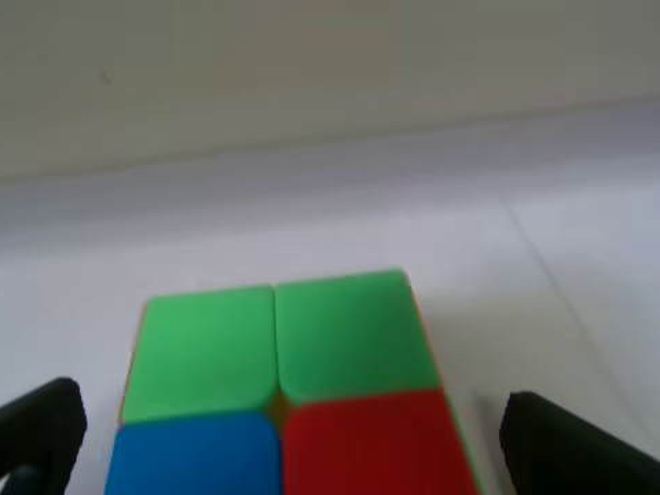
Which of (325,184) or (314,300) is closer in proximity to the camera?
(314,300)

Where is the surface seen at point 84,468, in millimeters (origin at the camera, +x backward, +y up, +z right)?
(-121, -62, -69)

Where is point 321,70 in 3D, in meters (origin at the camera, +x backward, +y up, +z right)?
(-0.211, 0.082, -0.005)

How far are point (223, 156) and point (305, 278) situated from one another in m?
0.097

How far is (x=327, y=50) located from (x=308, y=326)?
152 mm

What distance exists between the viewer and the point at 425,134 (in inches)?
9.54

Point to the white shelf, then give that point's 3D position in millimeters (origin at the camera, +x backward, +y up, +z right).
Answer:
(576,248), at (-178, 0, 94)

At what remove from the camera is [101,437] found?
0.417 feet

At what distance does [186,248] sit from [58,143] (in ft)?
0.312

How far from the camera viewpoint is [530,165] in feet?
0.715

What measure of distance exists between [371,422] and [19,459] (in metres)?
0.060

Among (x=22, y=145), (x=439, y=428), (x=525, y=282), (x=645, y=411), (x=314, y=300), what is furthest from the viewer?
(x=22, y=145)

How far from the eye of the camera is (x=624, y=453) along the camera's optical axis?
0.248ft

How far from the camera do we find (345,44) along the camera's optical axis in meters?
0.205

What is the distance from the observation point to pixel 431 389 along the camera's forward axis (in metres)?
0.086

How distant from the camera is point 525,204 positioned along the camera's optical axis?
0.198 m

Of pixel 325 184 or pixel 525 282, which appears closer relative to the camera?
pixel 525 282

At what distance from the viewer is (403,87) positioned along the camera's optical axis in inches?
8.79
